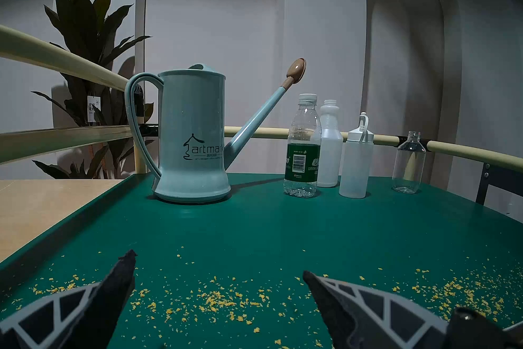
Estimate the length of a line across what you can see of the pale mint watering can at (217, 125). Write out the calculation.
Real size ~ 20.0 cm
Edges: (214, 70), (221, 198)
Size in pixels = sqrt((221 - 214)**2 + (198 - 70)**2) = 128 px
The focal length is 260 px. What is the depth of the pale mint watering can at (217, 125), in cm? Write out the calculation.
Distance from the camera = focal length * real size / size in pixels = 260 * 20.0 / 128 = 40.6 cm
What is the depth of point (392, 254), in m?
0.264
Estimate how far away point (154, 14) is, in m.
1.392
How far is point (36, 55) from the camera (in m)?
0.222
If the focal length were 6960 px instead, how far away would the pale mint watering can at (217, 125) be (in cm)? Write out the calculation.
Distance from the camera = focal length * real size / size in pixels = 6960 * 20.0 / 128 = 1087.5 cm
